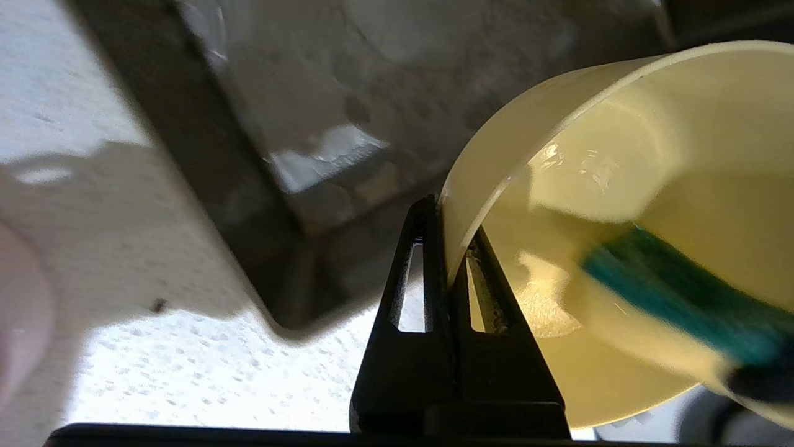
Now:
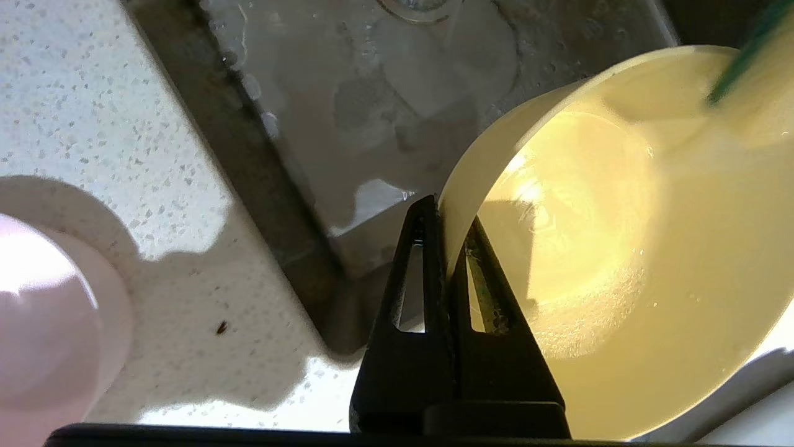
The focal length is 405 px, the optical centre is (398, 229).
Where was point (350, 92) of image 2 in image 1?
[309, 32]
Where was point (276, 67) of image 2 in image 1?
out of view
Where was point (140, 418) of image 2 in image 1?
[72, 400]
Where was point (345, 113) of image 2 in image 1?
[303, 56]
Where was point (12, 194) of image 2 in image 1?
out of view
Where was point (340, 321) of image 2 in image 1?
[292, 292]
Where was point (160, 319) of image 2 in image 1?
[88, 297]
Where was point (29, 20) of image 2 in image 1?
out of view
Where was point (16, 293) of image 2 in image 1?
out of view
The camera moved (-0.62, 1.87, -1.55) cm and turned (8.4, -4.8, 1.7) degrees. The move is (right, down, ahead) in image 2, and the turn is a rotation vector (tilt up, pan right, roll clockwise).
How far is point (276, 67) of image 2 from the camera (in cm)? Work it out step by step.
Same point in image 1: out of view, so can't triangulate
Estimated depth: about 45.0 cm
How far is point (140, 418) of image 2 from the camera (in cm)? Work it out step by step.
Same point in image 1: (72, 400)
Lens distortion: small
Corrected for the turn = (72, 400) rotated by (-8.4, 4.8, -1.7) degrees = (109, 471)
Disparity in y = 471 - 418 = 53 px
Pixels from centre = 471 - 229 = 242 px
Depth = (focal length * move down - pixels from centre * move ahead) / disparity = (405 * 1.87 - 242 * (-1.55)) / 53 = (757.35 - (-375.1)) / 53 = 1132.45 / 53 = 21.4 cm
